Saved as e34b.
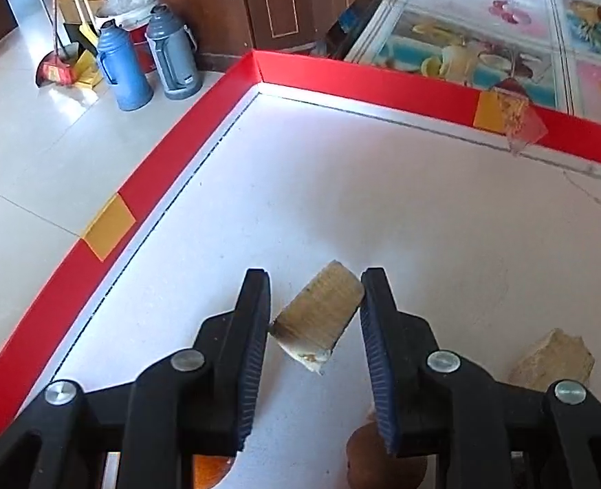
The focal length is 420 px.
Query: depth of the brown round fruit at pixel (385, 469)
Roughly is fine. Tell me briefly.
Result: Close to 0.1 m.
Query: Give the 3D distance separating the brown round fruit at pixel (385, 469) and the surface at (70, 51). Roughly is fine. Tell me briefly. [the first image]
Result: They're about 2.2 m apart.
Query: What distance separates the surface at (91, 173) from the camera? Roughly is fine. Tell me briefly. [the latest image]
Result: 1.3 m from the camera.
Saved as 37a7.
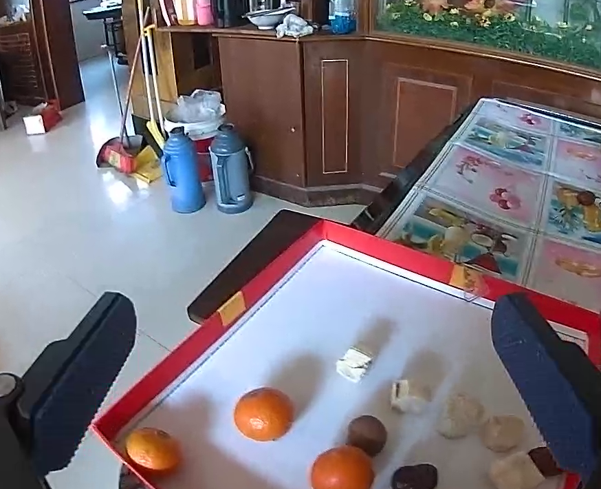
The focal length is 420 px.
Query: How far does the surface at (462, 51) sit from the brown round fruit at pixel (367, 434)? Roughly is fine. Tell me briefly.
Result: The distance is about 1.3 m.
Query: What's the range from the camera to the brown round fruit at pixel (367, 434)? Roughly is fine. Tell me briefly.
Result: Roughly 0.2 m.
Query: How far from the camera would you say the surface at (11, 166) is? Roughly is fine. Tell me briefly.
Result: Close to 2.2 m.
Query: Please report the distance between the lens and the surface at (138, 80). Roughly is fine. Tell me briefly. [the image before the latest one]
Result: I'd say 1.4 m.
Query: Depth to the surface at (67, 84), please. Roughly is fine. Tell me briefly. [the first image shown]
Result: Depth: 1.7 m.
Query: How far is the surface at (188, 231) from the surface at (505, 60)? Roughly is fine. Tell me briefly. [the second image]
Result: Around 1.3 m, point to point.
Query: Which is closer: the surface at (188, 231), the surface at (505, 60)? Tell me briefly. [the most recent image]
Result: the surface at (505, 60)
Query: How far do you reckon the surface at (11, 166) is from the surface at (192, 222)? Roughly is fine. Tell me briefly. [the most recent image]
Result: Just about 1.5 m.
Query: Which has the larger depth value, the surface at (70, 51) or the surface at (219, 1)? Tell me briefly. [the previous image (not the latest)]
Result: My answer is the surface at (70, 51).
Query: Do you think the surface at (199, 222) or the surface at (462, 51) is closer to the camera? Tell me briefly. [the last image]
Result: I'd say the surface at (462, 51).
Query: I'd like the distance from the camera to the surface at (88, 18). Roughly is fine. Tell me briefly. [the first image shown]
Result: That's 1.5 m.
